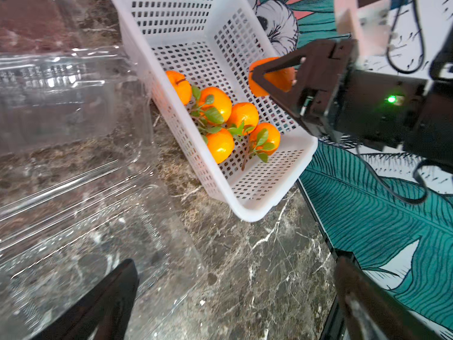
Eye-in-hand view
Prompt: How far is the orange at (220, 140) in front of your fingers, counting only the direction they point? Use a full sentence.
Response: For the fingertips to be even with the orange at (220, 140), the arm must advance 9.0 inches.

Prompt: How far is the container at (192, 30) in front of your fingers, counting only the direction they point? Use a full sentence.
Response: For the fingertips to be even with the container at (192, 30), the arm must advance 15.9 inches.

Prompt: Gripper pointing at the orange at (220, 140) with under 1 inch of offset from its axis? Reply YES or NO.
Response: NO

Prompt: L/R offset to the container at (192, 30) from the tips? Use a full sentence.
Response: Measured sideways from the fingers, the position of the container at (192, 30) is 3.3 inches left.

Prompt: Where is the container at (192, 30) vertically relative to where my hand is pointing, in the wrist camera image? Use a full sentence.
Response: To line the gripper up with the container at (192, 30) in its own frame, it must move 4.4 inches up.

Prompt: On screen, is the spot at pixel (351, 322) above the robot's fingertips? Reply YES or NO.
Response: NO.

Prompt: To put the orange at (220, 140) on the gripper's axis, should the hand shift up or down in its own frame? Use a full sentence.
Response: In the end effector's frame, pointing straight at the orange at (220, 140) requires the gripper to move down.

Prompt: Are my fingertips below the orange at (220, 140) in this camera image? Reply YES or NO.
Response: YES.

